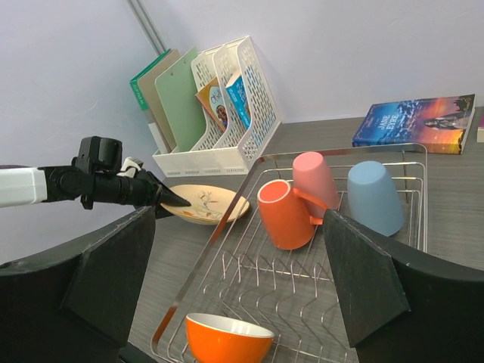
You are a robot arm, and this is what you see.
To bring the orange bowl at column 219, row 339 to the pink cup at column 311, row 172, is the motion to the right or to the left in the image?
Answer: Right.
In the camera image, is the orange bowl at column 219, row 339 up or down from the orange mug at column 290, row 224?
Answer: Down.
To bring the light blue cup at column 375, row 204 to the orange mug at column 290, row 224, is the motion to the right or to the left in the image?
Answer: Left.
With respect to the camera, is the orange bowl at column 219, row 339 moved farther or closer when it's brought to the orange mug at column 290, row 224?
Answer: Farther.
Would the fingertips go beyond being level with the pink cup at column 311, row 172 if the gripper moved 9.8 cm the way it points?
Answer: No.
Need to move the gripper away from the dish rack at column 247, row 280 — which way sideways should it go?
Answer: Left.
Moving the gripper 6 cm ahead, are its fingertips carried past the dish rack at column 247, row 280?
Answer: No.
